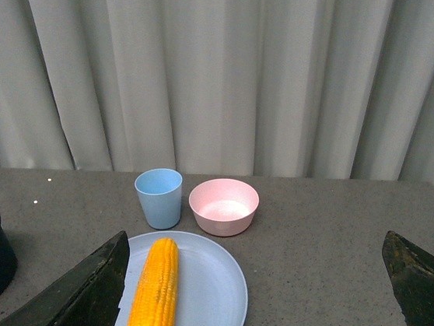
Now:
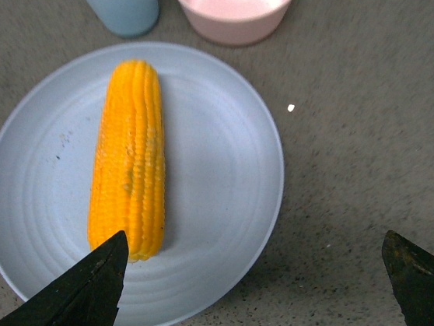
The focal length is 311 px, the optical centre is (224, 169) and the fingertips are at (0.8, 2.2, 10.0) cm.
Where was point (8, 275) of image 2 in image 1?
out of view
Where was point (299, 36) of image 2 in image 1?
[260, 233]
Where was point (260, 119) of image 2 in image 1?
[236, 274]
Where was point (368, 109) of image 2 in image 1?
[302, 272]
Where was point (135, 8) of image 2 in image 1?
[168, 213]
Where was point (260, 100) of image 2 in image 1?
[235, 262]
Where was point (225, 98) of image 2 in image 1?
[215, 262]
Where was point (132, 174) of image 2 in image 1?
[160, 291]
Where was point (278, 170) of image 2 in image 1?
[244, 303]
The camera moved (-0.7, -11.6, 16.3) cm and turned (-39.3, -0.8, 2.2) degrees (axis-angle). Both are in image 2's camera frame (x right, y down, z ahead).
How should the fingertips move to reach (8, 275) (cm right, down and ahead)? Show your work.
Same point in image 1: out of view, so can't triangulate
Depth ≈ 20.4 cm
Right of the camera ≈ -14.4 cm
Down from the camera ≈ 7.0 cm
From the fingertips = (right, down, depth) − fingertips = (-14.4, 7.0, 20.4) − (0.8, 2.2, 10.0) = (-15.2, 4.8, 10.4) cm
Between the fingers? no
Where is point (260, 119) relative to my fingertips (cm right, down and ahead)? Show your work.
Same point in image 1: (236, 274)
Lens distortion: small
With the camera's turn undone = (236, 274) rotated by (39.3, 0.8, -2.2) degrees = (240, 51)
Parallax in y = 51 − 119 = -68 px
Pixels from centre = 51 − 169 = -118 px
Depth = (focal length × move down − pixels from centre × move ahead) / parallax = (311 × (-11.6) − (-118) × 16.3) / (-68) = (-3607.6 − (-1923.4)) / (-68) = -1684.2 / (-68) = 24.8 cm
Right of the camera = (x − centre x) × depth / focal length = (260 − 224) × 24.8 / 311 = 2.9 cm
Down from the camera = (y − centre y) × depth / focal length = (119 − 169) × 24.8 / 311 = -4.0 cm
From the fingertips = (right, down, depth) − fingertips = (2.9, -4.0, 24.8) − (0.8, 2.2, 10.0) = (2.1, -6.2, 14.8) cm
Between the fingers? no
